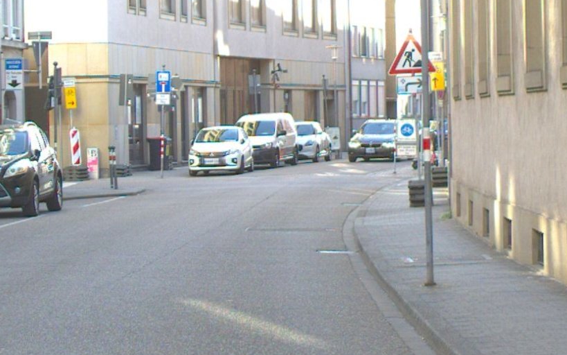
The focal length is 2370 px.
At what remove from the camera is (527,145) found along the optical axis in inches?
1009

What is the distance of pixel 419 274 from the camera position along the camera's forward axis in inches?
897

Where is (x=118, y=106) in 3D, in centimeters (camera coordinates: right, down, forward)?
(-493, -210, 7081)

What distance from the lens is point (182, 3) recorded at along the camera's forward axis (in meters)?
77.2

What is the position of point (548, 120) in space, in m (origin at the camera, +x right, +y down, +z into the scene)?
(2.60, -0.56, 23.48)

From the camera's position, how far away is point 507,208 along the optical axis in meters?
28.6

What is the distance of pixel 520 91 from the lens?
84.7ft

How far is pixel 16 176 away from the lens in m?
41.7

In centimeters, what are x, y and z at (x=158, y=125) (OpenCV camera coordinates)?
(-391, -163, 7427)

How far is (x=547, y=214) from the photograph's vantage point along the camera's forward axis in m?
23.4

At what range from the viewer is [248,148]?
7235 centimetres

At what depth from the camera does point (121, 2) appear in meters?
70.7
